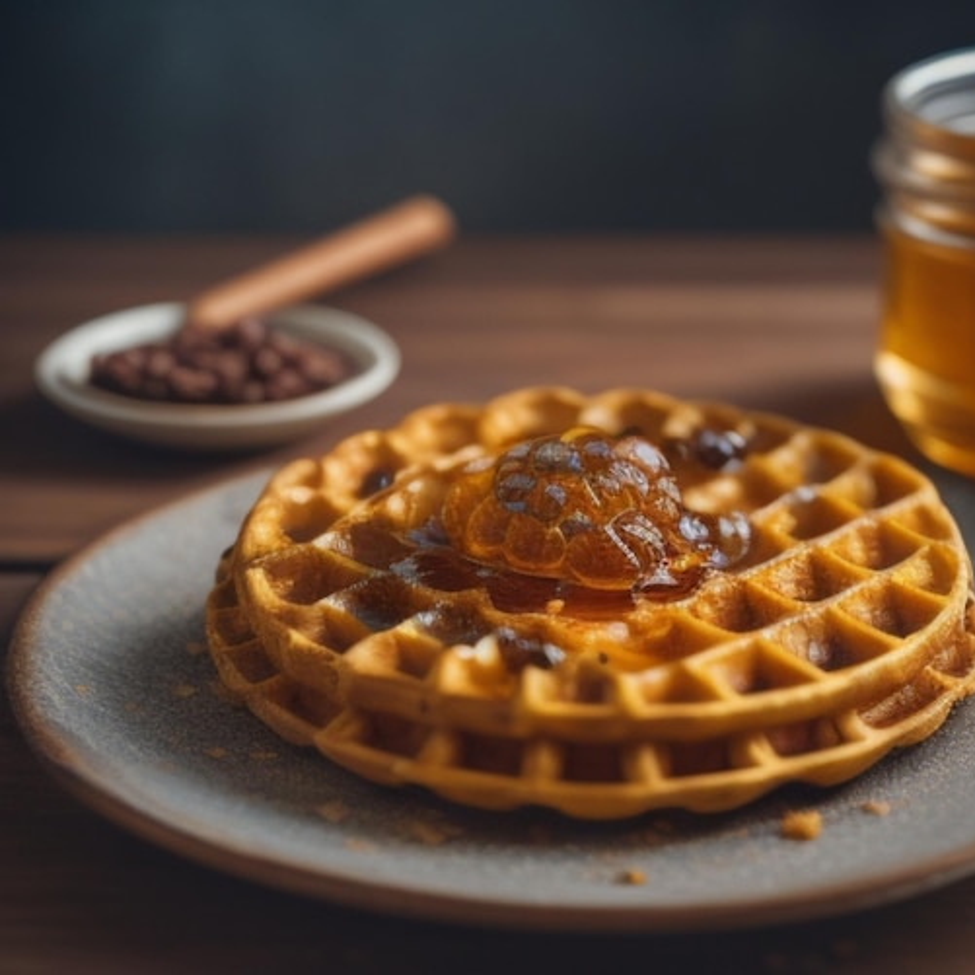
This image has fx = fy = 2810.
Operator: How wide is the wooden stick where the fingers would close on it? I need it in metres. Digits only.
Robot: 0.015
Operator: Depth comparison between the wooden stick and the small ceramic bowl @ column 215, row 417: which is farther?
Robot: wooden stick
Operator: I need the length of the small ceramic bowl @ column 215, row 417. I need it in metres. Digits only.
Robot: 0.093
